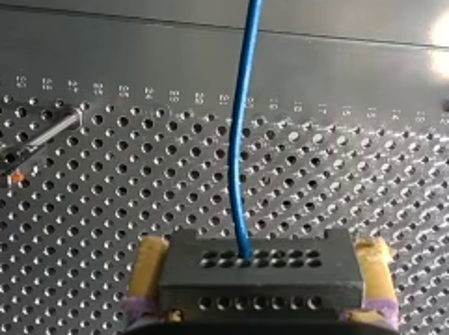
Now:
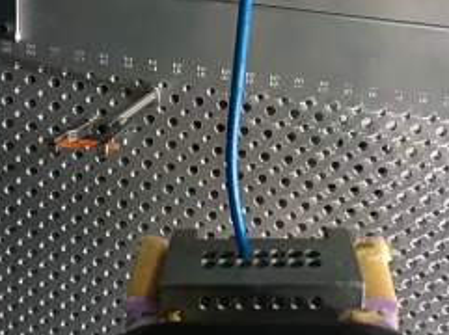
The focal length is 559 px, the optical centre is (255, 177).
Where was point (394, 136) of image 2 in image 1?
[321, 149]
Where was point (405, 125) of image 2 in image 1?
[331, 138]
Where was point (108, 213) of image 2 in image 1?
[35, 239]
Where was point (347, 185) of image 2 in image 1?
[279, 199]
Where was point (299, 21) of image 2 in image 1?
[219, 38]
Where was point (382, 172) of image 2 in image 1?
[312, 184]
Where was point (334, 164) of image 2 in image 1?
[264, 179]
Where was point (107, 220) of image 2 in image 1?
[34, 247]
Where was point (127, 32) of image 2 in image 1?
[44, 54]
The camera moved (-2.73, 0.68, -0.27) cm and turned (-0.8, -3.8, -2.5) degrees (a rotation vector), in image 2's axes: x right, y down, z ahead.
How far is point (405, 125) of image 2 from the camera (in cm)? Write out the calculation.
Match in image 1: (331, 138)
Lens distortion: small
Corrected for the turn = (331, 138) rotated by (0.8, 3.8, 2.5) degrees = (371, 134)
Shift in x = 371 - 405 = -34 px
Pixels from centre = 371 - 255 = 116 px
Depth = (focal length * move right - pixels from centre * move ahead) / shift = (559 * (-2.73) - 116 * (-0.27)) / (-34) = (-1526.07 - (-31.32)) / (-34) = -1494.75 / (-34) = 44.0 cm
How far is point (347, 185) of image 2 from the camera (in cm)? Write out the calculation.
Match in image 1: (279, 199)
Lens distortion: small
Corrected for the turn = (279, 199) rotated by (0.8, 3.8, 2.5) degrees = (315, 193)
Shift in x = 315 - 347 = -32 px
Pixels from centre = 315 - 255 = 60 px
Depth = (focal length * move right - pixels from centre * move ahead) / shift = (559 * (-2.73) - 60 * (-0.27)) / (-32) = (-1526.07 - (-16.2)) / (-32) = -1509.87 / (-32) = 47.2 cm
